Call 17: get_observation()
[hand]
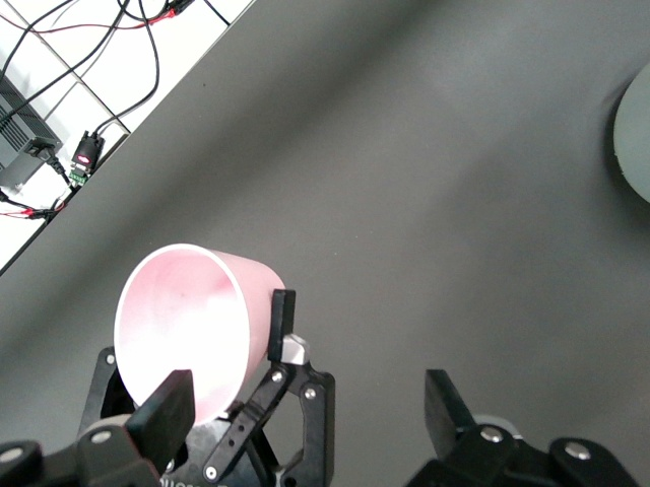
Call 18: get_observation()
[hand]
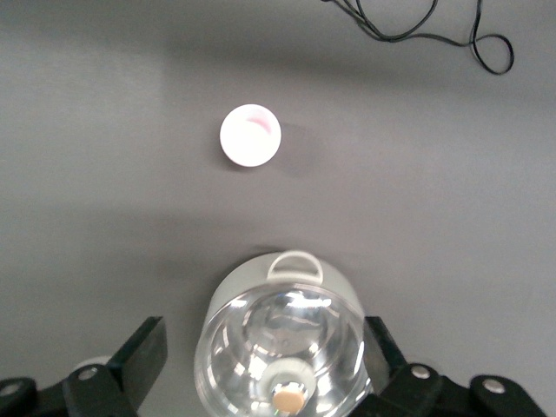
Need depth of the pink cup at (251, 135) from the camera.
~507 millimeters

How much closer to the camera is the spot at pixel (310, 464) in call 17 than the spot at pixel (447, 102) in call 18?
324 millimeters

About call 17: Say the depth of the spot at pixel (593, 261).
~578 millimeters

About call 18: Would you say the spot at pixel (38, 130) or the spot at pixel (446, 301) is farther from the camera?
the spot at pixel (446, 301)

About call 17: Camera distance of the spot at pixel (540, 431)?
~608 millimeters

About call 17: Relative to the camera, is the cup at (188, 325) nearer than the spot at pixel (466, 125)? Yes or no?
yes

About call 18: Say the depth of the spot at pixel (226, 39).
~485 millimeters

